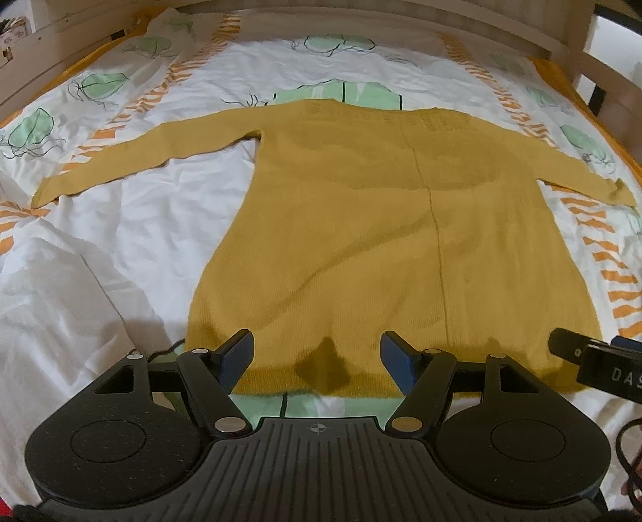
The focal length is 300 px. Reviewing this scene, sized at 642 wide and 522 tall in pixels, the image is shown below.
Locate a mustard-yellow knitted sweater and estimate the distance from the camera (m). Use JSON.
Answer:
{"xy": [381, 224], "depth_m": 0.276}

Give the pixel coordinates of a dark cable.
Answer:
[620,457]

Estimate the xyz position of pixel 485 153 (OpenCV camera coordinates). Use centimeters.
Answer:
(24.6, -16.8, 36.2)

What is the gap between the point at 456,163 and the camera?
343 millimetres

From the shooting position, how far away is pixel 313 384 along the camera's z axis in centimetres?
19.0

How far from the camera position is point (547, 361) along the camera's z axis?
183 mm

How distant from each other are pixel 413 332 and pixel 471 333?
1.88 inches

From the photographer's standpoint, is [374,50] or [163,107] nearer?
[163,107]

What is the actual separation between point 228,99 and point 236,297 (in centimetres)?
43.8

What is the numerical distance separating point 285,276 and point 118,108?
0.626 meters

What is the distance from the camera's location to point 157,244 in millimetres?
268

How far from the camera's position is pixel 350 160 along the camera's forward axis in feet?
1.124

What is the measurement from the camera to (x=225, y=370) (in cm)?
10.4

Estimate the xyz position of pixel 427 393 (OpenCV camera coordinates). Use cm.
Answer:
(3.1, 3.4, 7.4)

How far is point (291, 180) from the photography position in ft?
1.042

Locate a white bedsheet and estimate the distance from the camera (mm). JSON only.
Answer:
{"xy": [120, 224], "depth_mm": 287}

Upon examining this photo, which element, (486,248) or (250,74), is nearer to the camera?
(486,248)

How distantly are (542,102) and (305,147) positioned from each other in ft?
2.523

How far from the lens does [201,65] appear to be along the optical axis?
62.2 centimetres

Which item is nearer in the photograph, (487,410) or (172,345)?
(487,410)
